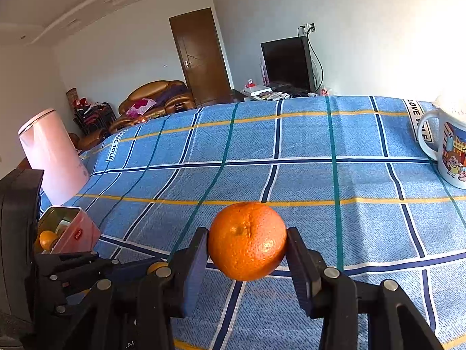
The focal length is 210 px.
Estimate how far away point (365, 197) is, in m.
0.189
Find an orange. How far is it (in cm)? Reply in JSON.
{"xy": [247, 233], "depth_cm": 10.1}
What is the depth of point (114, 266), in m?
0.142
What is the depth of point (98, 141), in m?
2.721
